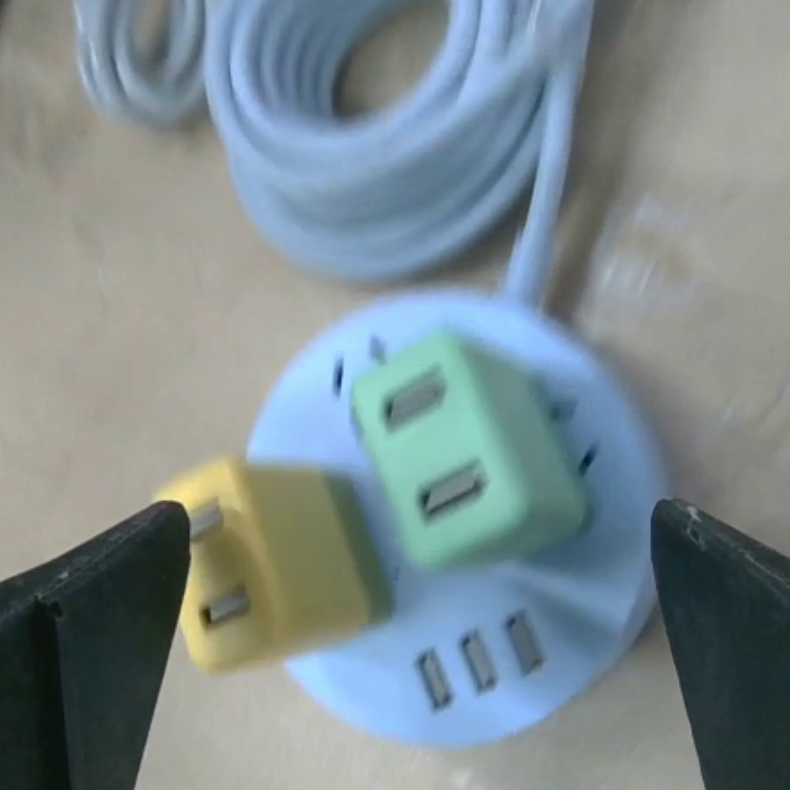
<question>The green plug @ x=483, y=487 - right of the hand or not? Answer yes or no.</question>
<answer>Yes</answer>
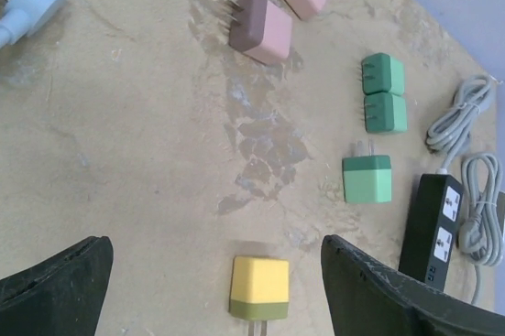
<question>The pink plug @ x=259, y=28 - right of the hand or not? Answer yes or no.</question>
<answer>Yes</answer>
